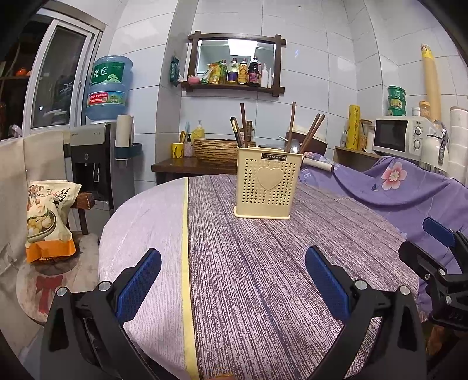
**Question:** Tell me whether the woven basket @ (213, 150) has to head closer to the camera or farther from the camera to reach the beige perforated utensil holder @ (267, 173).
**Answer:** Closer

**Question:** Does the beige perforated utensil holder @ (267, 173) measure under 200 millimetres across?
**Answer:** Yes

